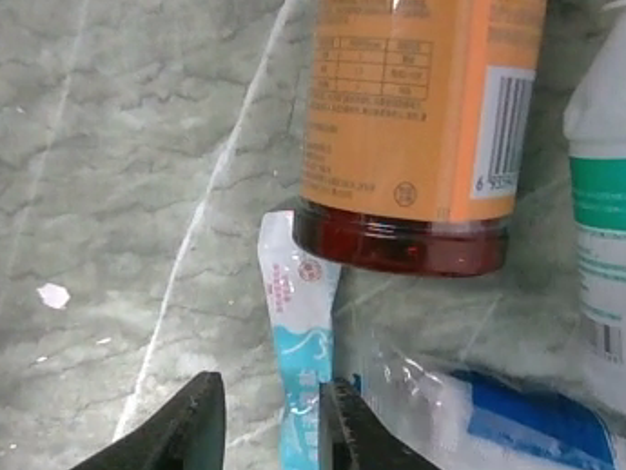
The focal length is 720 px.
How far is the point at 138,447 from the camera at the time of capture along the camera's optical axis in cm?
10.0

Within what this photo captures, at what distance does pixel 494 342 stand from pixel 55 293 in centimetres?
11.2

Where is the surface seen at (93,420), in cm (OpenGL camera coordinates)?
(-5.8, -4.9, -18.4)

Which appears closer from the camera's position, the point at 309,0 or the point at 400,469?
the point at 400,469

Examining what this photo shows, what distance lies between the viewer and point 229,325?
179mm

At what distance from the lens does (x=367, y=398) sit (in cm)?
17.3

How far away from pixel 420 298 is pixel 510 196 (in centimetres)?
4.6

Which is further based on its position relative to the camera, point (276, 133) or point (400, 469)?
point (276, 133)

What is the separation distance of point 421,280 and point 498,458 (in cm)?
4.6

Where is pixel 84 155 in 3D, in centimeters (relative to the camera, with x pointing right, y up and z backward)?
(-5.5, 1.9, -17.2)

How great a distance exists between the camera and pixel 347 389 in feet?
0.443

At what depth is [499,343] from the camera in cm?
17.9

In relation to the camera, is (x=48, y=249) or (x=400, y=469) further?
(x=48, y=249)

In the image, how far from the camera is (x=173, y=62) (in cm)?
16.8

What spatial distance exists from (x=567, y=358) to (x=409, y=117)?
8.8 centimetres

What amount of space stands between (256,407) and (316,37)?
9.5cm

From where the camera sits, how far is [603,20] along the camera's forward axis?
0.166 m

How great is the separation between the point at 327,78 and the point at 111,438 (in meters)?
0.112

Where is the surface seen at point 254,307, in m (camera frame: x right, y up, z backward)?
(-0.015, -0.018, -0.179)

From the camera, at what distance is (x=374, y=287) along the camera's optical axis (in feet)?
0.581

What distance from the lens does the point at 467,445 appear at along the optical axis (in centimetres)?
15.4
